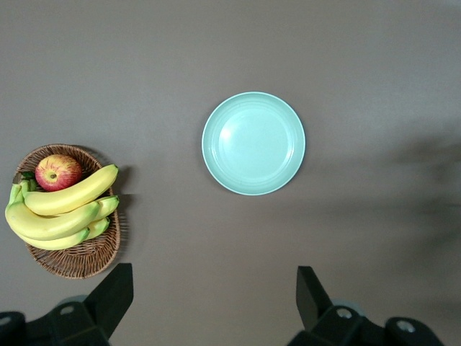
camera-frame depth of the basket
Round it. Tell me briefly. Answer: Close to 0.59 m.
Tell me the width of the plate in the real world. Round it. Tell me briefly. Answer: roughly 0.20 m
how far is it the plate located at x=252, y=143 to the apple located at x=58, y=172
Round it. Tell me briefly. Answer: Roughly 0.37 m.
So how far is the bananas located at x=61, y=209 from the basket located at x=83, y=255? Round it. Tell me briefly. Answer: Straight line: 0.15 m.
